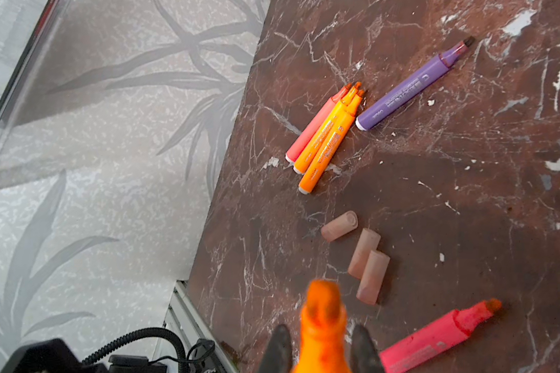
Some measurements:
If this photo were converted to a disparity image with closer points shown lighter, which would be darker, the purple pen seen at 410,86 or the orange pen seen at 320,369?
The purple pen.
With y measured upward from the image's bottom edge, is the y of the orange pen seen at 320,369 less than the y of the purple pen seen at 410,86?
Yes.
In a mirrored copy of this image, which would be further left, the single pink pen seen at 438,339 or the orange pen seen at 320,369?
The single pink pen.
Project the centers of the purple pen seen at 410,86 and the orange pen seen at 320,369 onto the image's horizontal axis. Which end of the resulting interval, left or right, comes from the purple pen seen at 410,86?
Right.
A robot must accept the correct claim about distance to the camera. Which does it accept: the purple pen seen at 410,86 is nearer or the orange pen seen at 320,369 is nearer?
The orange pen is nearer.
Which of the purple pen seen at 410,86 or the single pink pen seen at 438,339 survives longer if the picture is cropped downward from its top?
The single pink pen.
